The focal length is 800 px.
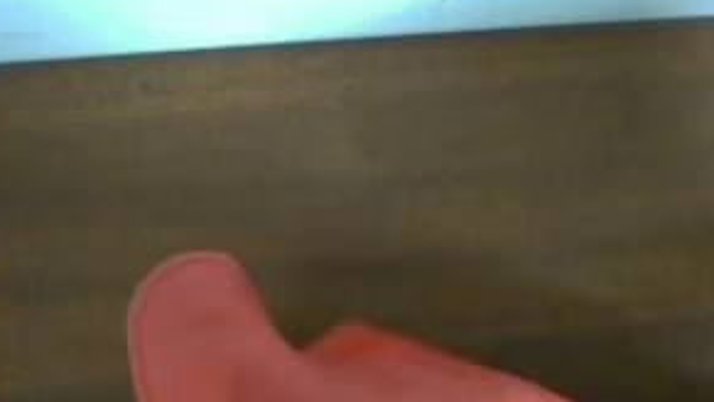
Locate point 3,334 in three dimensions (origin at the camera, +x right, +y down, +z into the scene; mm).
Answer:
(-152, 57, 345)

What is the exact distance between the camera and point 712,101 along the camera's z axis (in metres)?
0.40

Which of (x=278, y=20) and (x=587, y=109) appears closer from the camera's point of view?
(x=278, y=20)

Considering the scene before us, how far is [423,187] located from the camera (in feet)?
1.23

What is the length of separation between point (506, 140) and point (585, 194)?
0.149 feet

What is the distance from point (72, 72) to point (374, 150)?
0.486 ft

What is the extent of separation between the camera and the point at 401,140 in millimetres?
381

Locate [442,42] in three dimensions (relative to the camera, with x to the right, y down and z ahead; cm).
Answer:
(4.3, -7.9, 39.6)

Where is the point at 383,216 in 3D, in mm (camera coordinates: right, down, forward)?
(13, 7, 371)

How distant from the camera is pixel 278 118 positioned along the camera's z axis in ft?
1.24

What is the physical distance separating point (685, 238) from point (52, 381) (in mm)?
295

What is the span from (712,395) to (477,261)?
123 millimetres

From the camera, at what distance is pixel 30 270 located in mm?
353

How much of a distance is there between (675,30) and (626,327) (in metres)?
0.16

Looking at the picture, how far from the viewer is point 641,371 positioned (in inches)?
14.23

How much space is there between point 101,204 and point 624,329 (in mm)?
245

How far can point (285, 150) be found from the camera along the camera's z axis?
376 mm

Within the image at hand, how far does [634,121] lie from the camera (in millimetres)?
393

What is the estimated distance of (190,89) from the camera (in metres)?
0.38

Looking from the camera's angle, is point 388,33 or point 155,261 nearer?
point 155,261
